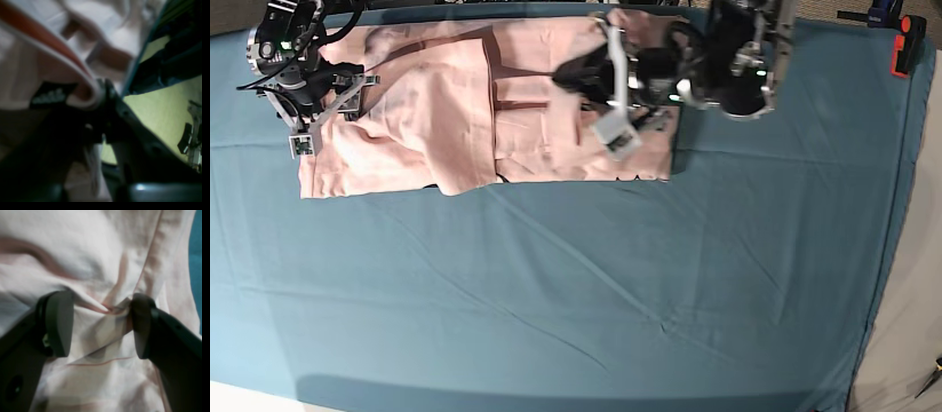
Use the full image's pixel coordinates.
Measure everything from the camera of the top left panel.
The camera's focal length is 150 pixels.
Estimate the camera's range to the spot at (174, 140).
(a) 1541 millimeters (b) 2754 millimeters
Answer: (a) 1541 millimeters
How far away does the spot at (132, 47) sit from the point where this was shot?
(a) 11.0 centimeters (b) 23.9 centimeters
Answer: (b) 23.9 centimeters
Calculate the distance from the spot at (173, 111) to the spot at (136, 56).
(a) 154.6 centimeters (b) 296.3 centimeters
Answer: (a) 154.6 centimeters
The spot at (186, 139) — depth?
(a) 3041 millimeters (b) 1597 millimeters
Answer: (b) 1597 millimeters
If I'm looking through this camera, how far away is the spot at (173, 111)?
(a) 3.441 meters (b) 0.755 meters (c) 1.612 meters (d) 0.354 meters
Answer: (c) 1.612 meters
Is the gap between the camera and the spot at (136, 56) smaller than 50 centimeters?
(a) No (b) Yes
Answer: (b) Yes
